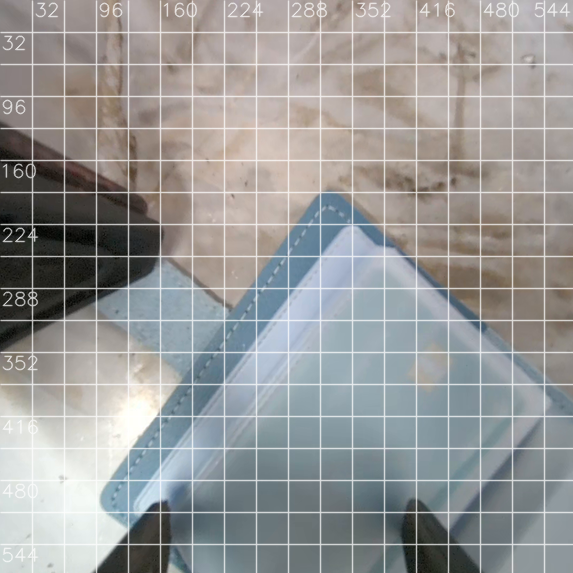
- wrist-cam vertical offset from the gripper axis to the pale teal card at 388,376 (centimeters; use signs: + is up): +3.2
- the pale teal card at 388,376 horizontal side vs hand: right
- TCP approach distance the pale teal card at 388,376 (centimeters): 1.6
